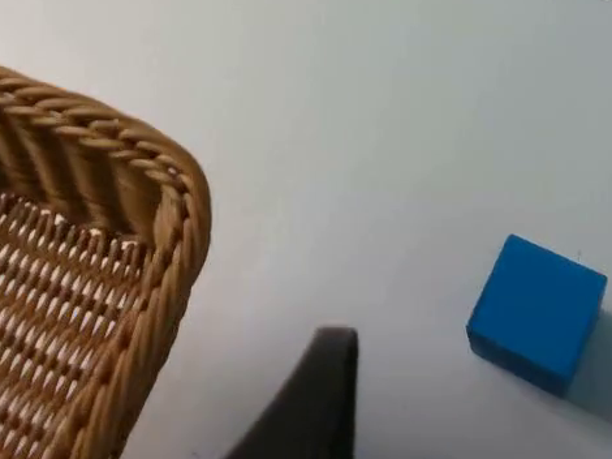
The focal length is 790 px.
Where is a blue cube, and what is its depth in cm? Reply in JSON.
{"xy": [535, 313], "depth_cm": 36.0}
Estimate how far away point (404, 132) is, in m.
0.47
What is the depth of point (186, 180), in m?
0.29
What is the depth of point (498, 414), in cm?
39.1
